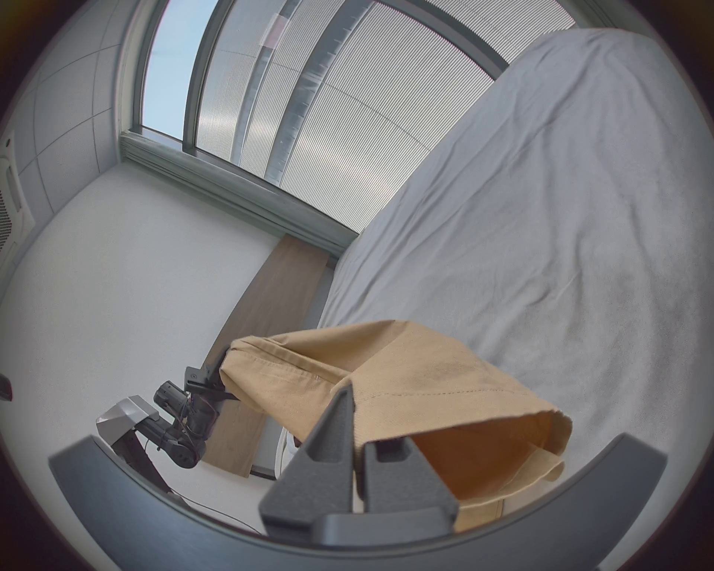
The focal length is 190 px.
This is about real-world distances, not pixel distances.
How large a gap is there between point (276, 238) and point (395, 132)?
3.714ft

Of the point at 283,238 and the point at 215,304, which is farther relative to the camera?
the point at 283,238

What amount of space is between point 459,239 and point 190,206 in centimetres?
181.8

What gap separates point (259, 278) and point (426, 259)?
1052 mm

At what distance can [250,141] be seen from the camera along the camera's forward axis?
1053 mm

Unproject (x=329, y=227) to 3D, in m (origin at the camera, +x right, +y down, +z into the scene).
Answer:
(-0.195, -0.417, 1.347)

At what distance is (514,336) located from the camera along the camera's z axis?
192 mm

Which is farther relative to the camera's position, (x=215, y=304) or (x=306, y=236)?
(x=306, y=236)

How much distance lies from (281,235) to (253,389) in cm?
143.2

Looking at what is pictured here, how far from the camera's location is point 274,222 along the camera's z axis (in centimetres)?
133.5

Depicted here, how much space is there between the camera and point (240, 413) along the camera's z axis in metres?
0.724

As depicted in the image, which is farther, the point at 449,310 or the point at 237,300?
the point at 237,300

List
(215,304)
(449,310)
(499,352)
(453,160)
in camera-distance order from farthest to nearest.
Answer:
(215,304) > (453,160) > (449,310) > (499,352)

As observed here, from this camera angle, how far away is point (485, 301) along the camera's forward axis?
25.5 cm

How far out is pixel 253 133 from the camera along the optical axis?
100.5 centimetres

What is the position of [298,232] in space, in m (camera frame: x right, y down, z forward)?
(-0.431, -0.398, 1.383)

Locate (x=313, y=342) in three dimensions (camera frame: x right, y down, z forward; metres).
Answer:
(-0.061, 0.081, 0.263)

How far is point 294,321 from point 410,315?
869 mm

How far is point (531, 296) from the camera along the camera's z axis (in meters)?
0.189

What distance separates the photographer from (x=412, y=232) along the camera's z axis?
587mm

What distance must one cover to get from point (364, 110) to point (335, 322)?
1.141 meters

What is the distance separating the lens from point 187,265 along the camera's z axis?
0.978m

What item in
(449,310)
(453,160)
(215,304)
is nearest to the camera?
(449,310)
